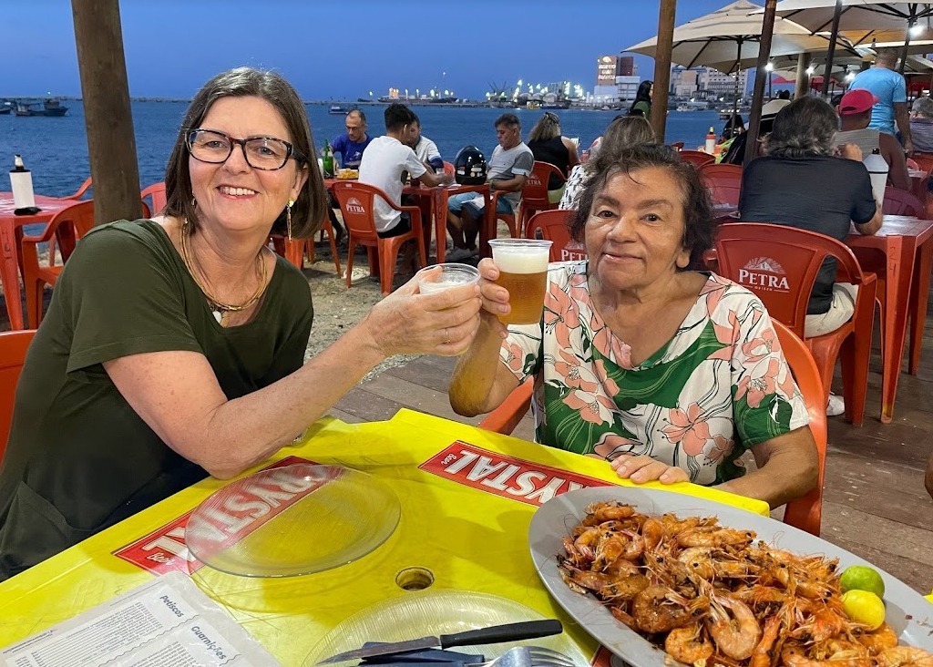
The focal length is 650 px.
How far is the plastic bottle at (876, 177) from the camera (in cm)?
398.5
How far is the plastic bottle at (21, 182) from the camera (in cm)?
453.9
